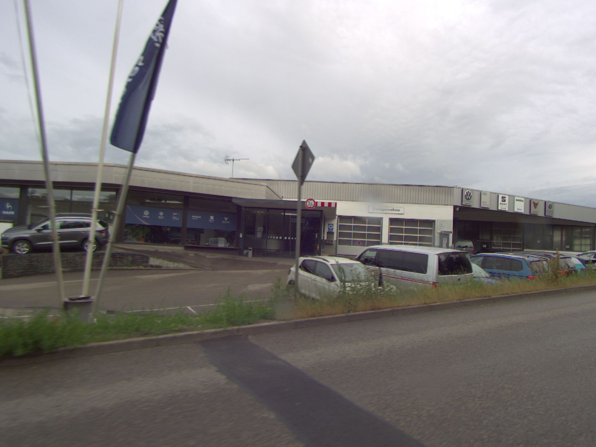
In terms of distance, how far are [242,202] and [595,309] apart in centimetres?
1885

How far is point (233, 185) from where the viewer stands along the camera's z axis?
22.0 meters

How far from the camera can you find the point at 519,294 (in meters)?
8.69

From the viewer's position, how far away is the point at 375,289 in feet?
24.1

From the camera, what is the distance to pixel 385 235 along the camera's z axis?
28.9m

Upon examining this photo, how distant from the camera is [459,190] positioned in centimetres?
2890

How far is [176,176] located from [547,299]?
17963mm

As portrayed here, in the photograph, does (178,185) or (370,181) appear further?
(370,181)

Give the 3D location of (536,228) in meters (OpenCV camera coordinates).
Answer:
(24.04, 0.54, 37.35)

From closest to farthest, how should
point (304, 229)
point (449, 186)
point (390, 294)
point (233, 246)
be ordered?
point (390, 294) < point (233, 246) < point (449, 186) < point (304, 229)

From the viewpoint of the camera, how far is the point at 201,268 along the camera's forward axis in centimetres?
1797

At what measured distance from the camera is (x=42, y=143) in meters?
6.06

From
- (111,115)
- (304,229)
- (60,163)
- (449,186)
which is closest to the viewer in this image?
(111,115)

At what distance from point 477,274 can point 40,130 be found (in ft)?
31.9

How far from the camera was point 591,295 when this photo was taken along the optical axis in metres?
8.89

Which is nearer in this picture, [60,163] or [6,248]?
[6,248]

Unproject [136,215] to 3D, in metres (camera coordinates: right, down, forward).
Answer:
(-9.35, -0.46, 21.26)

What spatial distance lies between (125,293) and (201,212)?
433 inches

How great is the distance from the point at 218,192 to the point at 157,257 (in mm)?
5096

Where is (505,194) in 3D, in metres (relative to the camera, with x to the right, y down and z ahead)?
(17.49, -2.31, 31.15)

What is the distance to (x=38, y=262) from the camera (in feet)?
54.3

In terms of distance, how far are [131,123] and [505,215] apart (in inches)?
1552

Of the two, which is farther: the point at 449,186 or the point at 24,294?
the point at 449,186
